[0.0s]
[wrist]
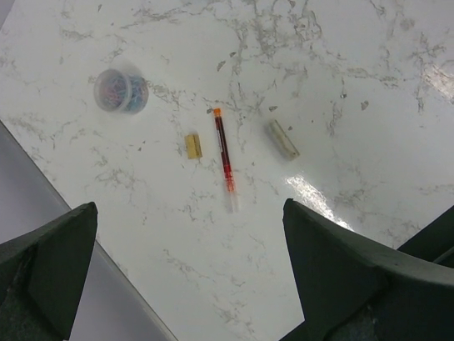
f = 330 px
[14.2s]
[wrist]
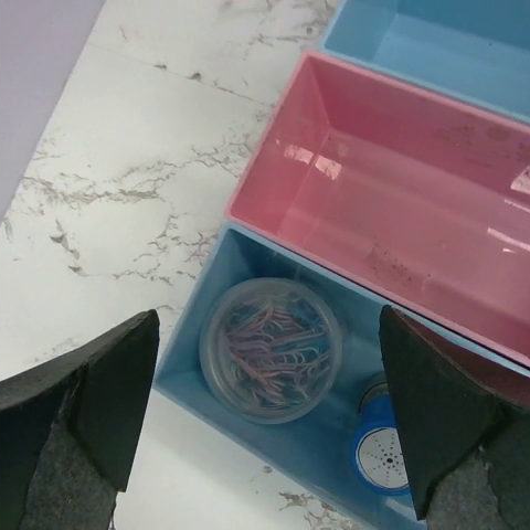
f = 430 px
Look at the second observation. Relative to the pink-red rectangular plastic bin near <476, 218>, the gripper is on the left.
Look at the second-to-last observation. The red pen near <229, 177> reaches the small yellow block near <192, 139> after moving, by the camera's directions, 5.0 cm to the left, 5.0 cm up and 0.6 cm forward.
